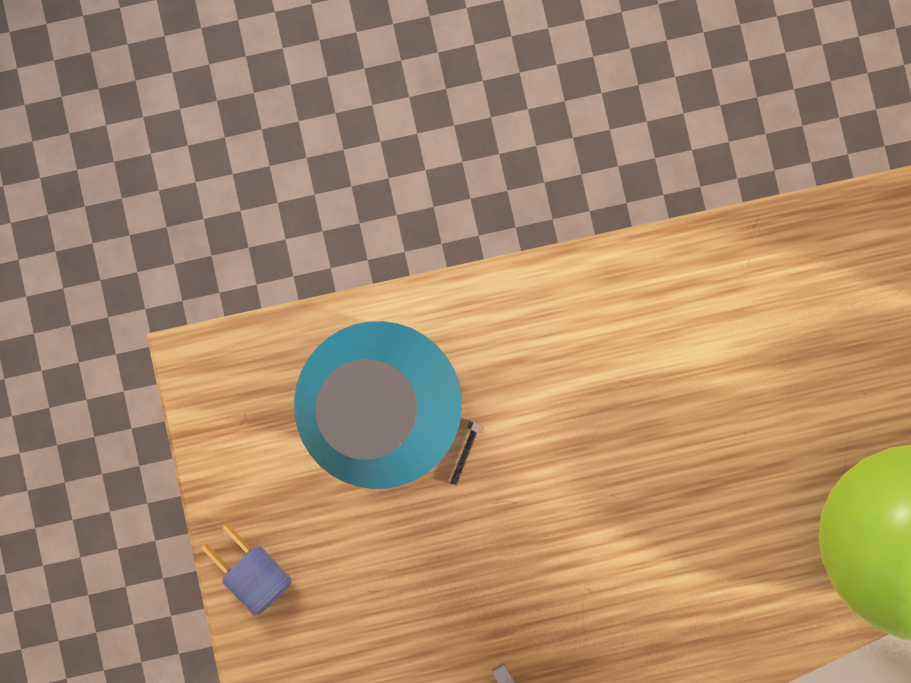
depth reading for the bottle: 31.4 cm.
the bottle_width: 5.7 cm.
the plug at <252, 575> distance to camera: 45.2 cm.
